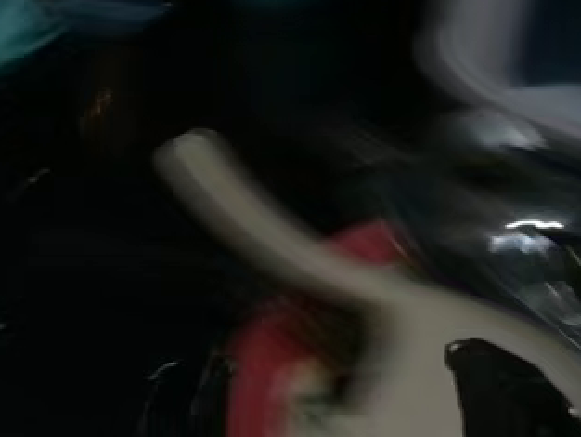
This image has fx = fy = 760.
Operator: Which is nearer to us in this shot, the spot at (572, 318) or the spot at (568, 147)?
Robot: the spot at (572, 318)
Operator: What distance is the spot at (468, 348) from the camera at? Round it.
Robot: about 11 cm
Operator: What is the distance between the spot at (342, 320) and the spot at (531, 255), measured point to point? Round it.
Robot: about 7 cm
